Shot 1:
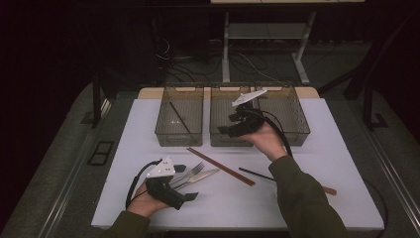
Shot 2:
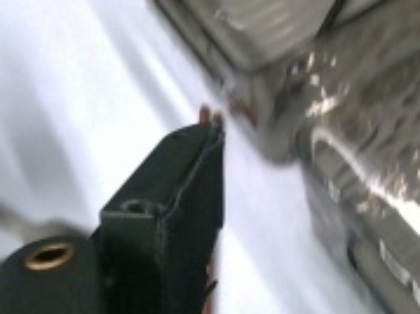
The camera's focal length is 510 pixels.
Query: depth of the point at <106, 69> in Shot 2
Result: about 30.4 cm
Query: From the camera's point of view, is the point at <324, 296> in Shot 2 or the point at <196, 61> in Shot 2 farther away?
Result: the point at <196, 61> in Shot 2
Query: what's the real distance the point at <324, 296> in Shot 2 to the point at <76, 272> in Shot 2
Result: about 16.3 cm
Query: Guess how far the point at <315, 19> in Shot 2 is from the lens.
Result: about 28.4 cm
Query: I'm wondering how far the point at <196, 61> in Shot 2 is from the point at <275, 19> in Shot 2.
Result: about 5.9 cm
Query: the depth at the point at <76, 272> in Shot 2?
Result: about 6.9 cm
